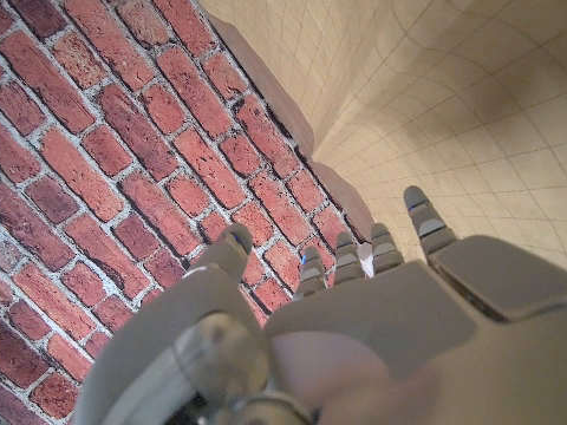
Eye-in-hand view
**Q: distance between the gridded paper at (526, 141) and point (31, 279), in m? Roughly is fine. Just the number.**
0.80

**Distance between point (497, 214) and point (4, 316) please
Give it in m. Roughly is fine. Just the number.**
0.87

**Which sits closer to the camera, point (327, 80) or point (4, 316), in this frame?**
point (327, 80)

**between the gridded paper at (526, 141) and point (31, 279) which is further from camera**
point (31, 279)

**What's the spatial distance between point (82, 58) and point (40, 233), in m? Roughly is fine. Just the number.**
0.33

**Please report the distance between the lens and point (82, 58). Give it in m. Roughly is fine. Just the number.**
0.55

